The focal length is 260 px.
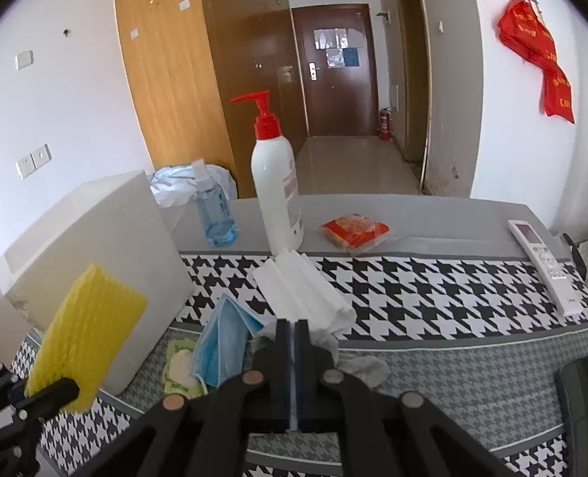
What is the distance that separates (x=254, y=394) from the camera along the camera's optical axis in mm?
70

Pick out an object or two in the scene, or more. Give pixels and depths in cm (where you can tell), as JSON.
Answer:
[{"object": "blue spray bottle", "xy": [213, 209], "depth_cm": 33.5}, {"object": "folded white foam sheet", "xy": [303, 289], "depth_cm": 25.5}, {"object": "houndstooth tablecloth", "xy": [437, 284], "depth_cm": 25.4}, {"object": "white pump bottle", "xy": [275, 193], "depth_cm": 27.2}, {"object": "green tissue pack", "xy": [179, 369], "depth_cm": 17.1}, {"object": "remote", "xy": [547, 263]}]

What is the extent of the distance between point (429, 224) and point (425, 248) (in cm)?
6.1

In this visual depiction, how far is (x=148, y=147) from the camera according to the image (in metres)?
1.370

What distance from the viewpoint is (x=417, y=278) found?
0.870 feet

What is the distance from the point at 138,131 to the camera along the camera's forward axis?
4.179 feet

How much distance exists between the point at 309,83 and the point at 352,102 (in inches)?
25.33

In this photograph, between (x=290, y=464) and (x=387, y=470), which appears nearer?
(x=387, y=470)

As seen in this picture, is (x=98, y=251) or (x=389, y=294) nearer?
(x=98, y=251)

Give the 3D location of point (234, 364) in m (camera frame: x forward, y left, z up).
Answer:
(0.188, 0.049, -0.102)

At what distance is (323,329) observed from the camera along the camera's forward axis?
218mm

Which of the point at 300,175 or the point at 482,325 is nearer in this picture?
the point at 482,325

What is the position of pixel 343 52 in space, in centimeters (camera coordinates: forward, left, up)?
(274.0, -65.6, 251.6)

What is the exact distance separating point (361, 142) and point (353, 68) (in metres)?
1.084

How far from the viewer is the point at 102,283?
4.50 inches

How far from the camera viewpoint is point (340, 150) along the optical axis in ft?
9.702

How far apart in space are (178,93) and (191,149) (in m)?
0.351

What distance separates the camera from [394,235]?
33.1cm
